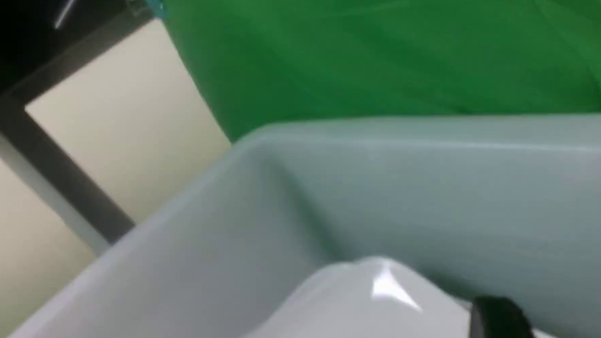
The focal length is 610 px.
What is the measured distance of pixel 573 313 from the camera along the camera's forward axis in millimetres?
317

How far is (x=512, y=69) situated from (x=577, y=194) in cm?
6.8

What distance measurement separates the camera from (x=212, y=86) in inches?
19.59

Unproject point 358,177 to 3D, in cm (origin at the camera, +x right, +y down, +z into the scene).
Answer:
(3.6, 0.5, 38.2)

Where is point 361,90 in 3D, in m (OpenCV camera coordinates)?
(0.037, -0.048, 0.376)

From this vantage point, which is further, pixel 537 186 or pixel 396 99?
pixel 396 99

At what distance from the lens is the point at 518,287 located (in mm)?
338

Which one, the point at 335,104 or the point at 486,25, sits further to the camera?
the point at 335,104

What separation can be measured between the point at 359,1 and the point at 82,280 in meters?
0.241

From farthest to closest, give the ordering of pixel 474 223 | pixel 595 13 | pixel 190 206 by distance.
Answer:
1. pixel 190 206
2. pixel 474 223
3. pixel 595 13

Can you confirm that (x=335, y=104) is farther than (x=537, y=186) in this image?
Yes

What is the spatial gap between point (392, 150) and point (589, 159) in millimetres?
114

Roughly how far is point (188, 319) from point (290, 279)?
0.081 m

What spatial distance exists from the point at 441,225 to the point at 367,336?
8.0 centimetres

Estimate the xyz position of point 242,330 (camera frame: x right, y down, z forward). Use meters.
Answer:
(-0.041, 0.115, 0.441)

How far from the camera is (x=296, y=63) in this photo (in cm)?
40.4

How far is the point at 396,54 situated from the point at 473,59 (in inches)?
1.92

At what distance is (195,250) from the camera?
1.389 feet

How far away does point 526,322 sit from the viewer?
0.097 m

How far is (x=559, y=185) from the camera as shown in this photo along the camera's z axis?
264mm

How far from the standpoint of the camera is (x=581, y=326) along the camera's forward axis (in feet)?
1.045

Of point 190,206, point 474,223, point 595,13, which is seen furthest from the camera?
point 190,206

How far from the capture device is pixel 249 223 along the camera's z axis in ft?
1.457
